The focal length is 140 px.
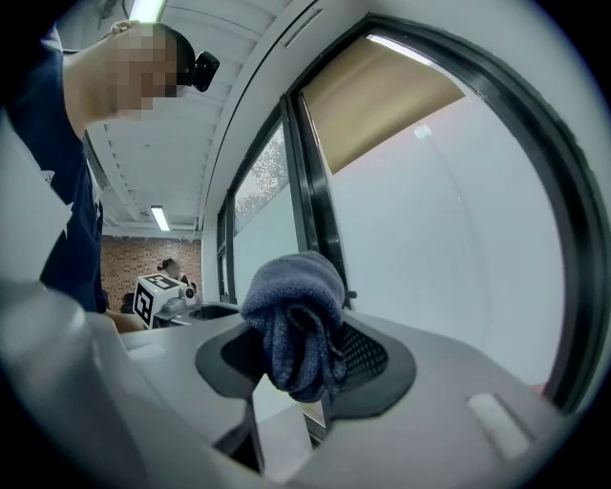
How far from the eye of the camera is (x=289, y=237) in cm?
80.5

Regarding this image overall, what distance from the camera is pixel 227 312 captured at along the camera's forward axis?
0.746ft

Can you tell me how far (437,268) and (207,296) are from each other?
2.96m

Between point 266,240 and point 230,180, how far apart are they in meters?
1.46

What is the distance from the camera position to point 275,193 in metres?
0.97

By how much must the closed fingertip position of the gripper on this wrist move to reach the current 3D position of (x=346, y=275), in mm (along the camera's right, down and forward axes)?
(155, 79, 391)

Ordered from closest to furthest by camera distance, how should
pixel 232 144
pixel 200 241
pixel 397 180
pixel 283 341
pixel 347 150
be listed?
pixel 283 341 → pixel 397 180 → pixel 347 150 → pixel 232 144 → pixel 200 241

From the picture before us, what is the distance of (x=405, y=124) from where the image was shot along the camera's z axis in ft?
1.07

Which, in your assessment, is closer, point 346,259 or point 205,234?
point 346,259

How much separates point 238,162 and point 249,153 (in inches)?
10.51

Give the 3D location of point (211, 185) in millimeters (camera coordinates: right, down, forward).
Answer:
(-1428, -814, 1907)

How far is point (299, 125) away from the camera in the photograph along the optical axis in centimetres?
73.9

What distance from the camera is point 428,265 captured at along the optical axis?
307 mm

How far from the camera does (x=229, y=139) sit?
49.57 inches

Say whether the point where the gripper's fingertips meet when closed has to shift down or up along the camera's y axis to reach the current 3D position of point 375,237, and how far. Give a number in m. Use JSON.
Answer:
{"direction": "up", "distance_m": 0.058}

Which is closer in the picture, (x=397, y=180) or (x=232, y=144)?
(x=397, y=180)

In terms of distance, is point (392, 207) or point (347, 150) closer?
point (392, 207)

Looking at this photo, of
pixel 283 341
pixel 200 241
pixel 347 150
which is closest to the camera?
pixel 283 341

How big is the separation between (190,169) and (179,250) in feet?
8.16

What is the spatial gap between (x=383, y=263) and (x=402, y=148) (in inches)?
14.27

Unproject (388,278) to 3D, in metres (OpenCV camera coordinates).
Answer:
(0.252, 0.120, 0.393)

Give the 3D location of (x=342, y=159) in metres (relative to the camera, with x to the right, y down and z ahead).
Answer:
(0.149, -0.319, 0.522)

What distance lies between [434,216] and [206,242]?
3184 mm

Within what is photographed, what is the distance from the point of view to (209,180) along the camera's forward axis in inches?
71.30

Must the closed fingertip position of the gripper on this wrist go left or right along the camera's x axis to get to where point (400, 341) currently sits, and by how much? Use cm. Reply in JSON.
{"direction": "right", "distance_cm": 5.4}

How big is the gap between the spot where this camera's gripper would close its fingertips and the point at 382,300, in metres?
0.41

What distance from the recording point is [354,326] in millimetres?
76
